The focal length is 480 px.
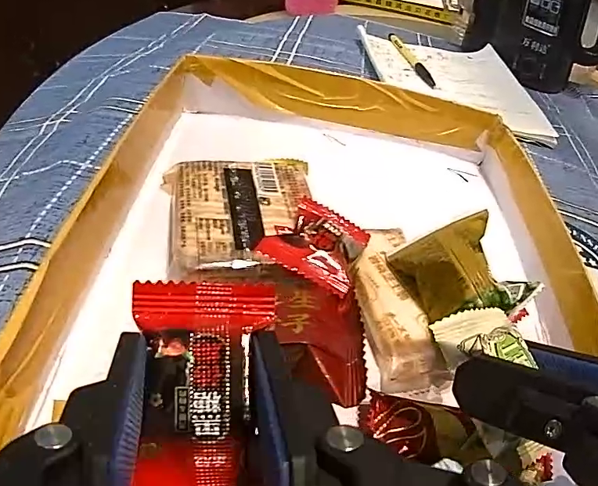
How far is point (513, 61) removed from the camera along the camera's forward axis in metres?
0.512

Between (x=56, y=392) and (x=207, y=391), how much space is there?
80mm

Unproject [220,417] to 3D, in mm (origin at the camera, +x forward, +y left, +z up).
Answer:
(108, 17, -42)

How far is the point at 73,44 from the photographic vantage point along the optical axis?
3.762ft

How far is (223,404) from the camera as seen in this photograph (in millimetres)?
110

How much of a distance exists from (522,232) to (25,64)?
1239 mm

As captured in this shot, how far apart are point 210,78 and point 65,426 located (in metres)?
0.275

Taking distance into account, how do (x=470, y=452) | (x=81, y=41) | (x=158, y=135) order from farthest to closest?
(x=81, y=41), (x=158, y=135), (x=470, y=452)

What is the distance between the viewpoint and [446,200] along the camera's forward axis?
29.2 cm

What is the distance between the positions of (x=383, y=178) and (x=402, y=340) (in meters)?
0.132

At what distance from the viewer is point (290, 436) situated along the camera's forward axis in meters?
0.084

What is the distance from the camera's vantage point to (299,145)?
1.011 ft

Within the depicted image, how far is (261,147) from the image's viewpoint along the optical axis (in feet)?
0.983

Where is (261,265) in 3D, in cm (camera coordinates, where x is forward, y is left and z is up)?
(17.6, 1.4, -0.8)

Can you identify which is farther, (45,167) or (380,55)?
(380,55)

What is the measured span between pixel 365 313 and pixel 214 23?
48.0 cm

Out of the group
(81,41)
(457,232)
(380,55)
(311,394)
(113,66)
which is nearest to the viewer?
(311,394)

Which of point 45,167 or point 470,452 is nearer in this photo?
point 470,452

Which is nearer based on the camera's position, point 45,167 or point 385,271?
point 385,271

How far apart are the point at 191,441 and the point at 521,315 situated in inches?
6.64

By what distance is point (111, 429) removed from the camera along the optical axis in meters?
0.079

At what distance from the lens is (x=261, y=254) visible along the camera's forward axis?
0.576ft

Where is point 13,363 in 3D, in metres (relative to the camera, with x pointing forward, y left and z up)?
(0.127, 0.087, -0.039)
